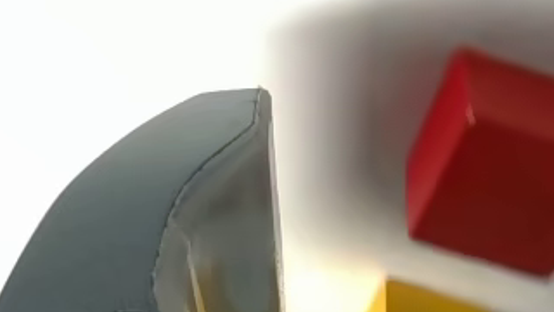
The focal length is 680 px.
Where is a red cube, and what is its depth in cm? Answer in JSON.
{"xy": [518, 156], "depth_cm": 15.9}
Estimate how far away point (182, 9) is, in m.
0.194
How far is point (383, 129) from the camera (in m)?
0.205
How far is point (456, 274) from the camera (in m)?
0.231
